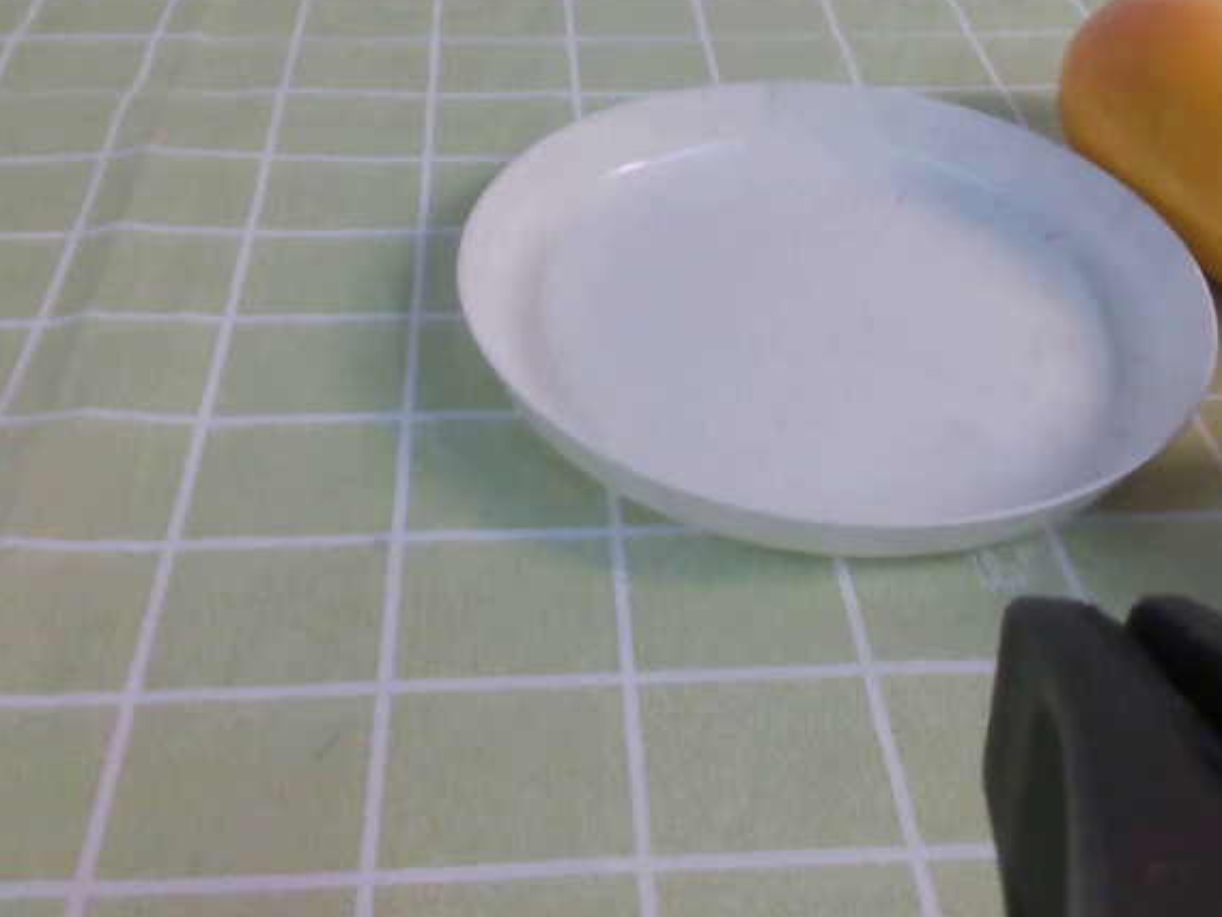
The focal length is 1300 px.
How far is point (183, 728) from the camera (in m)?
0.249
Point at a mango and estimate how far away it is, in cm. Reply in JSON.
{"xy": [1197, 125], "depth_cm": 34.6}
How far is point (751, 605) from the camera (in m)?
0.274
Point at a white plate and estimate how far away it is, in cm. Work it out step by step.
Location: (637, 435)
Edges: (464, 308), (1216, 333)
Size in pixels = sqrt((1216 - 464)^2 + (333 - 308)^2) = 752 px
Real size: about 17.9 cm
Depth = focal length * real size / size in pixels = 1300 * 17.9 / 752 = 30.9 cm
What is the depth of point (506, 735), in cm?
24.9
